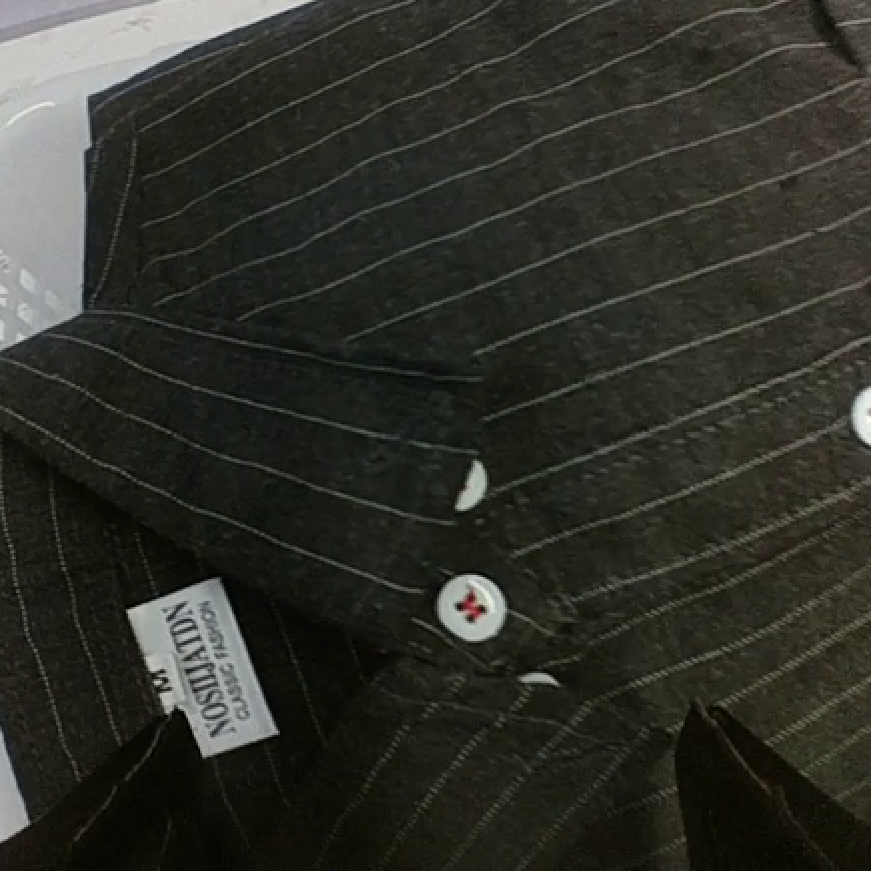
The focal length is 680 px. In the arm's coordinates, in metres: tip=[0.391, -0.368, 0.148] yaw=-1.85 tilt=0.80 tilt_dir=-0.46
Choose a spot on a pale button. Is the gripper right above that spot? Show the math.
Pale button: at (471, 609)
Where the gripper would land: (427, 744)
Error right in the image ≈ 0.006 m
Error up in the image ≈ 0.023 m
Image right, in the arm's axes = (cos(yaw), sin(yaw)) = (cos(-1.85), sin(-1.85)) = (-0.276, -0.961)
Image up, in the arm's axes = (-sin(yaw), cos(yaw)) = (0.961, -0.276)
Move = error right · image right + error up · image up = 0.006 · (-0.276, -0.961) + 0.023 · (0.961, -0.276) = (0.020, -0.012) m
Target = tip + move = (0.391, -0.368) + (0.020, -0.012) = (0.411, -0.380) m
Length of the move = √(0.020² + (-0.012)²) = 0.023 m
Lined up (within 0.02 m)? 0.023 ≥ 0.02, so no
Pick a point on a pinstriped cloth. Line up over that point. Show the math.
Pinstriped cloth: at (591, 199)
Where the gripper would land: (427, 744)
Error right in the image ≈ 0.027 m
Error up in the image ≈ 0.092 m
Image right, in the arm's axes = (cos(yaw), sin(yaw)) = (cos(-1.85), sin(-1.85)) = (-0.276, -0.961)
Image up, in the arm's axes = (-sin(yaw), cos(yaw)) = (0.961, -0.276)
Move = error right · image right + error up · image up = 0.027 · (-0.276, -0.961) + 0.092 · (0.961, -0.276) = (0.081, -0.051) m
Target = tip + move = (0.391, -0.368) + (0.081, -0.051) = (0.472, -0.419) m
Length of the move = √(0.081² + (-0.051)²) = 0.096 m
Lined up before moving (within 0.02 m)? 0.096 ≥ 0.02, so no
